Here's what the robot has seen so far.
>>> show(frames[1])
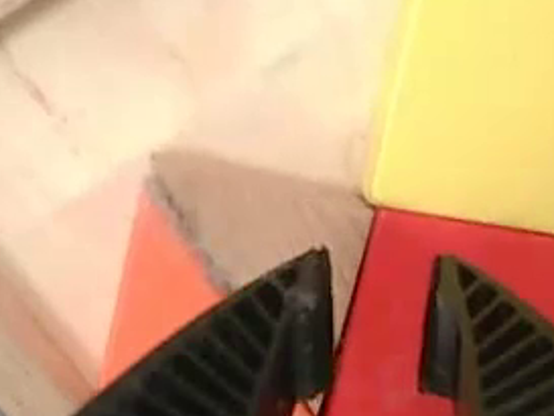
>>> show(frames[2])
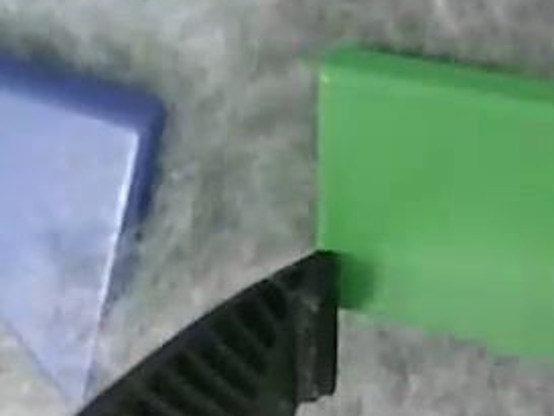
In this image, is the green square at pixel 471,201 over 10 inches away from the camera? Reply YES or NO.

NO.

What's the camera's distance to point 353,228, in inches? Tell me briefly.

About 4.5 inches from the camera.

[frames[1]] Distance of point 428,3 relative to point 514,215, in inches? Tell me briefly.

Looks like 1.5 inches.

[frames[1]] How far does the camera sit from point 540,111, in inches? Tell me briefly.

5.6 inches, roughly.

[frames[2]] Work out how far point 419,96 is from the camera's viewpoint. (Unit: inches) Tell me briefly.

Looks like 4.0 inches.

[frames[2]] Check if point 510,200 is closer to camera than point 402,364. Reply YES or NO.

YES.

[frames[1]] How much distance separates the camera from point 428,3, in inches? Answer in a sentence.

The camera is 5.4 inches from point 428,3.

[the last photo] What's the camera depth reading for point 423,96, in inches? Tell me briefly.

4.0 inches.

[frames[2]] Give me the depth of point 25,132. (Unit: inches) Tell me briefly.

About 4.5 inches from the camera.

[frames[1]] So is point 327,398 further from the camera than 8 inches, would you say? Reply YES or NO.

NO.

